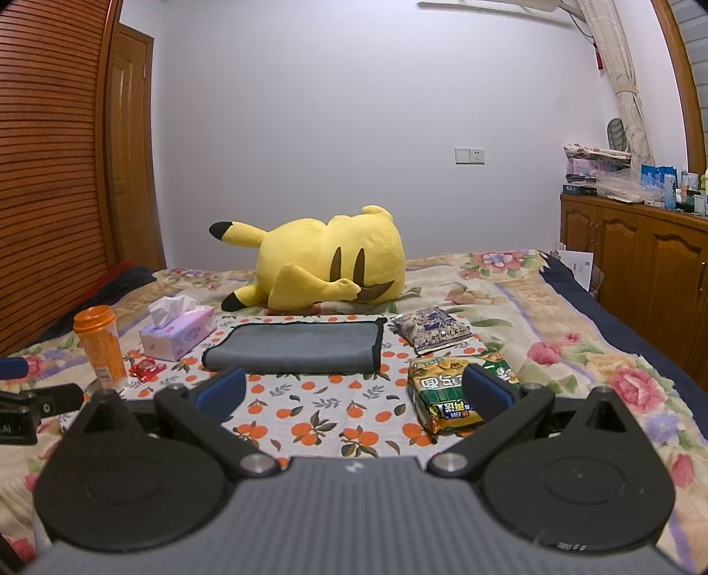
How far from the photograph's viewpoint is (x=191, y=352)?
0.58 meters

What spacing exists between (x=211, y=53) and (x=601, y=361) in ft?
7.99

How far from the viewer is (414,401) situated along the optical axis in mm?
403

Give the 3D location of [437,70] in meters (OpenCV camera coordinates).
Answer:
(0.470, -1.257, 1.542)

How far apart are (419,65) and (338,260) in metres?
1.48

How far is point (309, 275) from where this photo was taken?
731 millimetres

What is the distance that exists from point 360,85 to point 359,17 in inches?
19.31

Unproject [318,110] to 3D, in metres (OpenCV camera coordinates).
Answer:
(-0.214, -1.022, 1.673)

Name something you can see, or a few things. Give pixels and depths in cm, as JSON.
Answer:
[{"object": "green snack bag", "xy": [443, 398], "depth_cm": 36.3}]

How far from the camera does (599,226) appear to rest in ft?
4.25

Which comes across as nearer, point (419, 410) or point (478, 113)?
point (419, 410)

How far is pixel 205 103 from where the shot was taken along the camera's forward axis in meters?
1.68

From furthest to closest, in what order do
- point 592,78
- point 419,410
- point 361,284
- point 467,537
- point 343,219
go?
1. point 592,78
2. point 343,219
3. point 361,284
4. point 419,410
5. point 467,537

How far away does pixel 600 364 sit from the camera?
462 mm

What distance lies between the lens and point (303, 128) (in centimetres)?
171.1

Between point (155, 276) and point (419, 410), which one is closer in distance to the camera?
point (419, 410)

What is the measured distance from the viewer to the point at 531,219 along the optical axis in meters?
1.75

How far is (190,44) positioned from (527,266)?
238.2 centimetres
